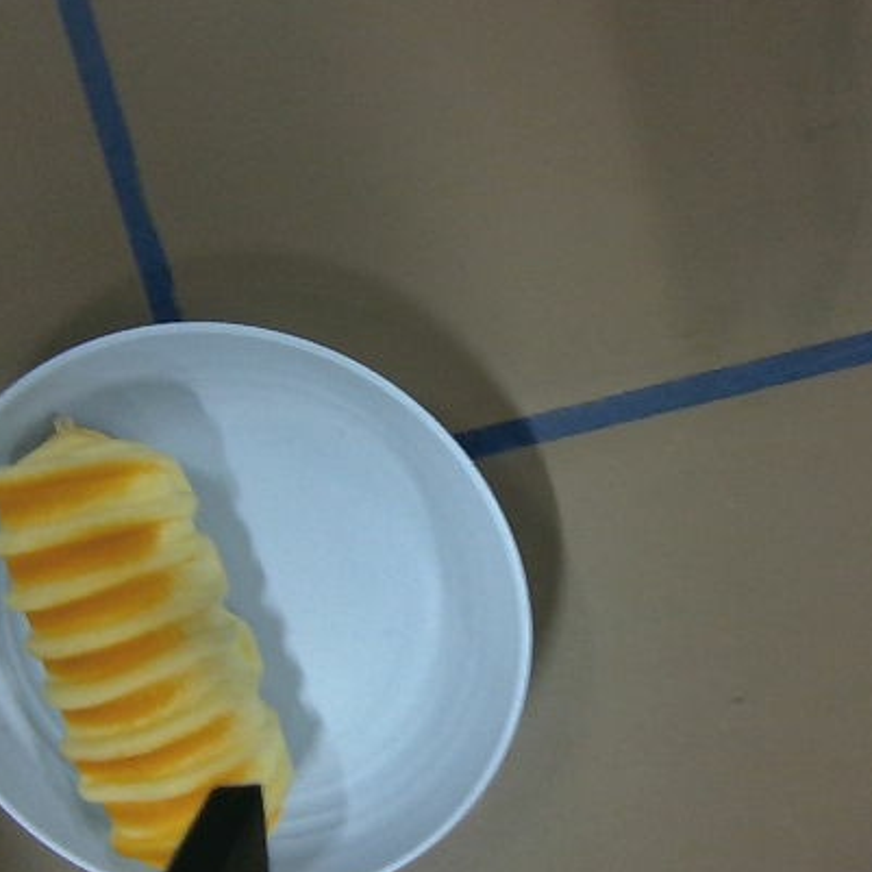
Gripper-to-plate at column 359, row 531 alignment offset, please.
(A) 5.7 centimetres to the right and 1.1 centimetres up
(B) 5.7 centimetres to the left and 1.1 centimetres up
(B) 5.7 centimetres to the left and 1.1 centimetres up
Estimate depth: the plate.
(A) 33.7 centimetres
(B) 68.2 centimetres
(A) 33.7 centimetres
